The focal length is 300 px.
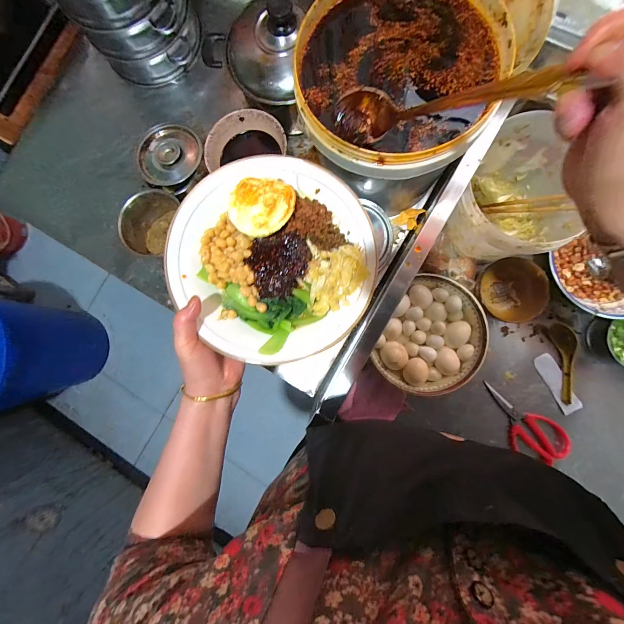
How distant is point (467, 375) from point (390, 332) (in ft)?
0.492

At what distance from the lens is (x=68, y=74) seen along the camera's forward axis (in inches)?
24.92

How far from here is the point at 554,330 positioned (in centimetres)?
56.8

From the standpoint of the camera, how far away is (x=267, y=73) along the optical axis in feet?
1.544

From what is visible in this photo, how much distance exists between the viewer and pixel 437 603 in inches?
6.71

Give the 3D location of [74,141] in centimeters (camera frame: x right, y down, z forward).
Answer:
(-45.1, -32.4, 56.3)

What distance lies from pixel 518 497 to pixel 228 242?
0.361m

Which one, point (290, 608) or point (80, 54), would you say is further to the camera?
point (80, 54)

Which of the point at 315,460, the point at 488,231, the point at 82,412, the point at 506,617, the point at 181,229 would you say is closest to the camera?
the point at 506,617

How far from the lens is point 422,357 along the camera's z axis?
53.4 centimetres

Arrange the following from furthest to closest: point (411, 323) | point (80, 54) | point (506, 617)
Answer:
point (80, 54)
point (411, 323)
point (506, 617)

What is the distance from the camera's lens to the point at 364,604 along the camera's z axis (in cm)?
17.3

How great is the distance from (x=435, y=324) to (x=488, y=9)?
0.421 meters

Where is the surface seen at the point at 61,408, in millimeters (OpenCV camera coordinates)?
(-1092, 419, 1291)

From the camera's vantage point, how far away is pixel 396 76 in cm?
35.4

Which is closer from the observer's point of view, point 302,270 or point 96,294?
point 302,270

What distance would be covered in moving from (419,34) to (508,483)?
19.43 inches

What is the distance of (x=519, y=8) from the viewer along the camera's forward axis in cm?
34.3

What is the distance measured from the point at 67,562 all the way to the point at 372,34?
145.8 centimetres

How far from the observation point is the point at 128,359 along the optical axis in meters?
1.440

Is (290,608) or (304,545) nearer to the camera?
(290,608)

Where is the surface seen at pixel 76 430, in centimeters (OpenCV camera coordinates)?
(-102.6, 51.3, 128.9)

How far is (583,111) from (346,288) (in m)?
0.212
